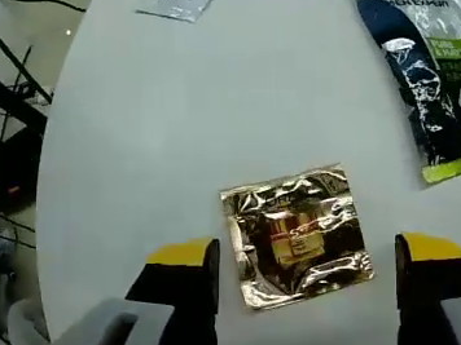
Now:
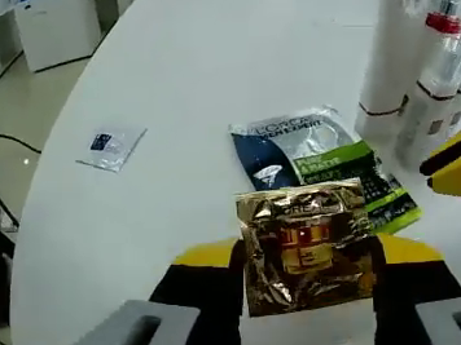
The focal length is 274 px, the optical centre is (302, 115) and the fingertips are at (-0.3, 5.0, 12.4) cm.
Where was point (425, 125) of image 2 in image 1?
out of view
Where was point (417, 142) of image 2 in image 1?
out of view
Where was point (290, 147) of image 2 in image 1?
[421, 22]
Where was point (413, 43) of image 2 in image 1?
out of view
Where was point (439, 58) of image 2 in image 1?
out of view
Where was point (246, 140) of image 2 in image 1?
[369, 1]
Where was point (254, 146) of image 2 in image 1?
[379, 11]
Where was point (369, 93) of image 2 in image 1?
out of view
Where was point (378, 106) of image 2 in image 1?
out of view
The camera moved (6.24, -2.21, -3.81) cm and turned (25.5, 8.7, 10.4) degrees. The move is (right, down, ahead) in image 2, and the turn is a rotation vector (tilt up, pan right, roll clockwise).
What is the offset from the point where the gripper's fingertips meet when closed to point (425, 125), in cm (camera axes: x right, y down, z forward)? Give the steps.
Match in image 1: out of view, so can't triangulate
Depth ~ 20.6 cm
Right of the camera ~ 10.0 cm
Down from the camera ~ 0.9 cm
Offset = (right, down, depth) - fingertips = (10.0, 0.9, 20.6) - (-0.3, 5.0, 12.4) = (10.3, -4.1, 8.2) cm
Between the fingers? no
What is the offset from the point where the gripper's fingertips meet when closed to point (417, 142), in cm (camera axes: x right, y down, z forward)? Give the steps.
Match in image 1: out of view, so can't triangulate
Depth ~ 21.8 cm
Right of the camera ~ 9.8 cm
Down from the camera ~ 2.3 cm
Offset = (right, down, depth) - fingertips = (9.8, 2.3, 21.8) - (-0.3, 5.0, 12.4) = (10.1, -2.7, 9.4) cm
Between the fingers? no
